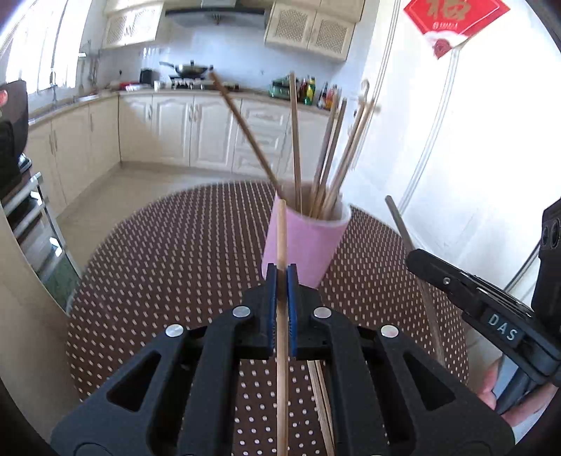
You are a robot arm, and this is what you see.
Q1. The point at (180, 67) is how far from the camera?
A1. Measured from the camera, the point at (180, 67) is 1429 millimeters away.

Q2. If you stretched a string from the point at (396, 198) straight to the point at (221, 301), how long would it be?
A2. As the crow flies, the point at (396, 198) to the point at (221, 301) is 551 millimeters.

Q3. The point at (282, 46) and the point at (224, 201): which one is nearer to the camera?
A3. Between the point at (282, 46) and the point at (224, 201), the one that comes first in depth is the point at (224, 201).

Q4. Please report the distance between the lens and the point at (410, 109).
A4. The point at (410, 109) appears at a camera distance of 495 millimeters.

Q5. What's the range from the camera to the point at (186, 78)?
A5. Seen from the camera, the point at (186, 78) lies at a depth of 1508 millimeters.

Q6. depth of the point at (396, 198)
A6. The estimated depth of the point at (396, 198) from the camera is 572 millimeters.

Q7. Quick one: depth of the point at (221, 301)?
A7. The z-distance from the camera to the point at (221, 301) is 218 millimeters.

